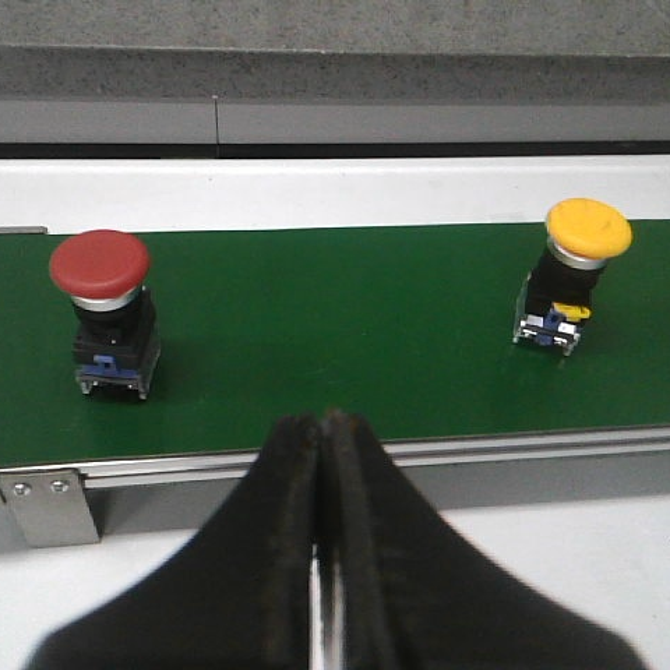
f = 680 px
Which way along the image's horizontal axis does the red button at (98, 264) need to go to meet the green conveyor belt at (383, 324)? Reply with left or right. right
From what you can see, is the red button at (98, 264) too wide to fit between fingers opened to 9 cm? no
